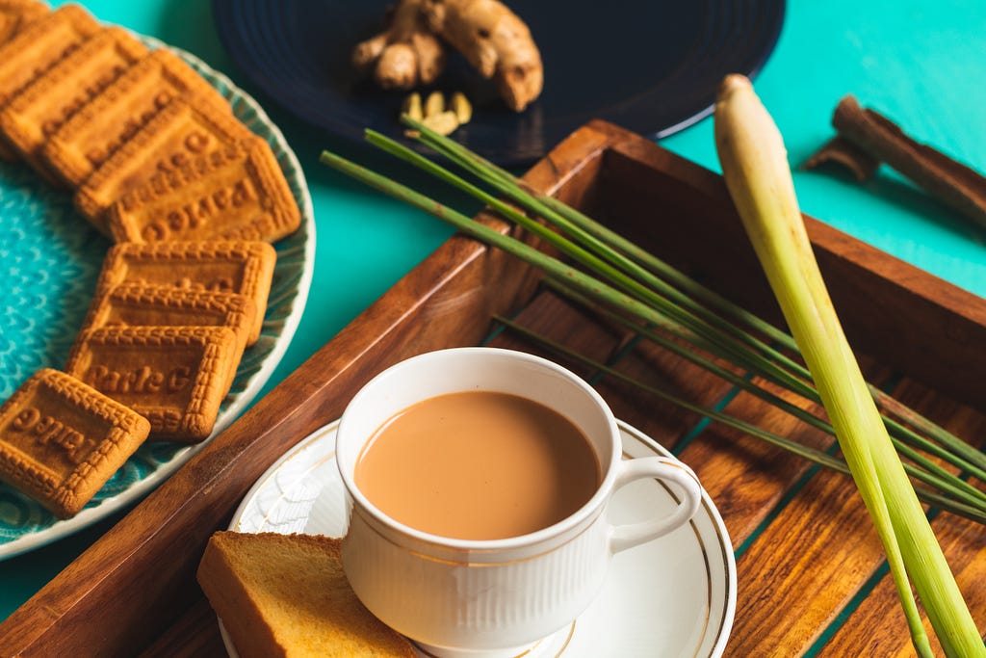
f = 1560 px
the lemongrass stalk seen at [610, 269] compared to the cup handle seen at [662, 523], nearer: cup handle
camera range to the parle-g biscuit seen at [211, 200] (millimetres): 493
estimated 3D distance, the lemongrass stalk seen at [610, 269] to the cup handle seen at [662, 523] (millimetres): 101
point [492, 265] distance from viewpoint (millimetres): 453
lens-to-cinnamon stick seen at [845, 158] distance (millimetres): 578
Euclidean the cinnamon stick seen at [845, 158]–point [492, 265] (millimetres): 187
depth reading for point [930, 303] (millimetres): 437
depth to point [453, 294] (millimetres): 443
